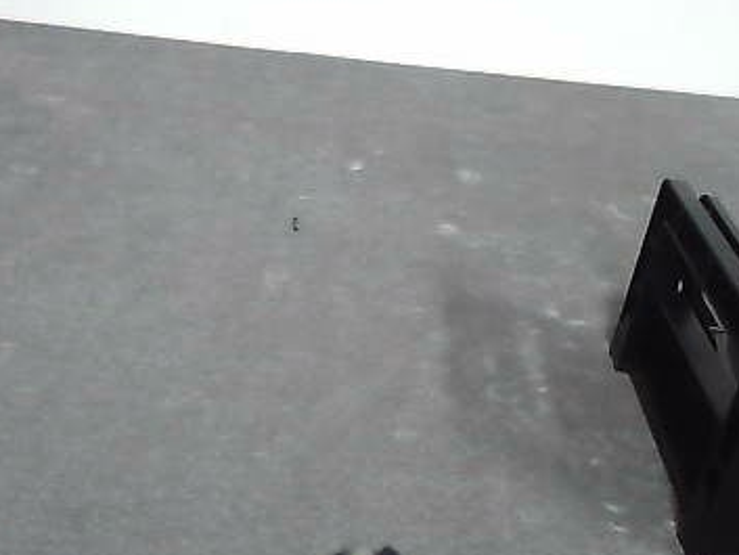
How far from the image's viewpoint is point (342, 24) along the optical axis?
2.335 feet

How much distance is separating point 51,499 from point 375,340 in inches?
5.78

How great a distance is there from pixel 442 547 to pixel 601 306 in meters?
0.179

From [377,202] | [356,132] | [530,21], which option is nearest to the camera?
[377,202]

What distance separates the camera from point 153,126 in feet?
1.837

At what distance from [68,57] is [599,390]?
17.60 inches

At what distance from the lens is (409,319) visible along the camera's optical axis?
15.80 inches

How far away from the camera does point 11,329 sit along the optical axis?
0.364 metres

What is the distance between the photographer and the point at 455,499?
30.5 centimetres

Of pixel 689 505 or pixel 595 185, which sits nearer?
pixel 689 505

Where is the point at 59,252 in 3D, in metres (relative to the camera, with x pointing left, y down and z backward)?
(0.136, -0.011, -0.421)

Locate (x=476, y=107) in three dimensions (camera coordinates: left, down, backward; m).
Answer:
(-0.072, -0.114, -0.651)

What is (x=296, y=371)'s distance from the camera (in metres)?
0.360

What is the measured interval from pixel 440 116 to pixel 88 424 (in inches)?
14.77

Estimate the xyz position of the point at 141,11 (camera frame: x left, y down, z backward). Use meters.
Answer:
(0.166, -0.192, -0.710)

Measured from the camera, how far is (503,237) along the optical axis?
48.1 cm

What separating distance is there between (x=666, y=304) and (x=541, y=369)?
5.7 cm

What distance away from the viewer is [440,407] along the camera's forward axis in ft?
1.145

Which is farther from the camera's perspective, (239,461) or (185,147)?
(185,147)

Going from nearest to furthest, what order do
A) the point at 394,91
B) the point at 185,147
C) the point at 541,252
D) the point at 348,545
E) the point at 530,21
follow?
the point at 348,545 < the point at 541,252 < the point at 185,147 < the point at 394,91 < the point at 530,21

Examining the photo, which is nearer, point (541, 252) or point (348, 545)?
point (348, 545)

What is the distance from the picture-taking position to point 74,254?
1.379 feet

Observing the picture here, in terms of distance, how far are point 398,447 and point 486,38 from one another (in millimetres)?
460
